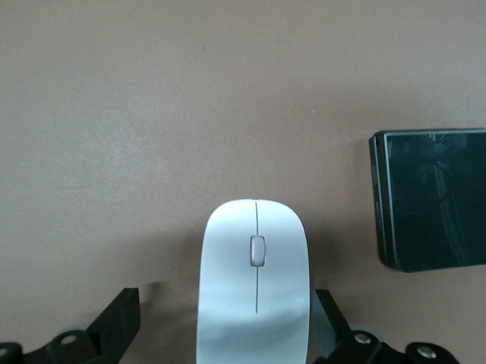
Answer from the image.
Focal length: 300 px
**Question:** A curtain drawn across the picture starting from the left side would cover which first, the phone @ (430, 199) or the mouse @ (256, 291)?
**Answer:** the mouse

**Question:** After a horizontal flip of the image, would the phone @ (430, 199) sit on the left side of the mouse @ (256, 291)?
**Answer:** yes

